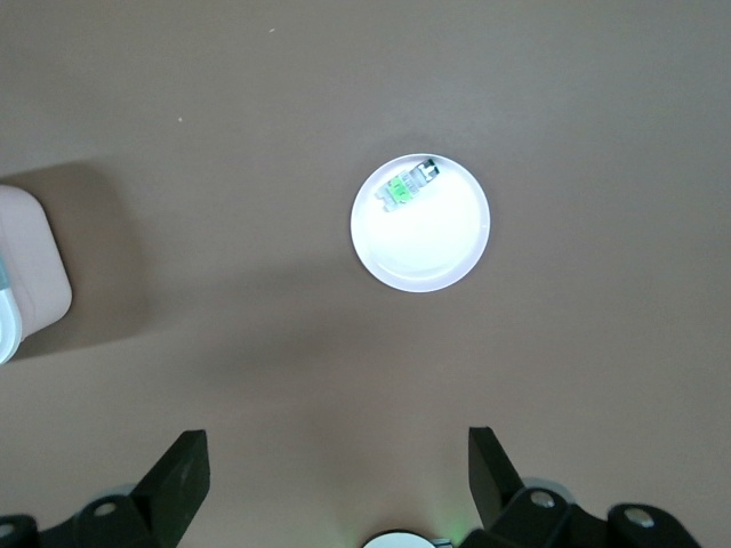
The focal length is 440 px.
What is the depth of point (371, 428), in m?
0.67
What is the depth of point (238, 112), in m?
0.58
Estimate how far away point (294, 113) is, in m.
0.58
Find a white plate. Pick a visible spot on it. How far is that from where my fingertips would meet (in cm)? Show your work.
Where the fingertips would meet: at (338, 436), depth ≈ 16.4 cm
White plate: at (419, 248), depth ≈ 60.8 cm
Ahead = object depth - fingertip depth = 60.8 - 16.4 = 44.4 cm
Right of the fingertips ≈ 8.2 cm
Down from the fingertips ≈ -9.7 cm
Straight-line distance = √(ahead² + right² + down²) = √(44.4² + 8.2² + (-9.7)²) = 46.2 cm
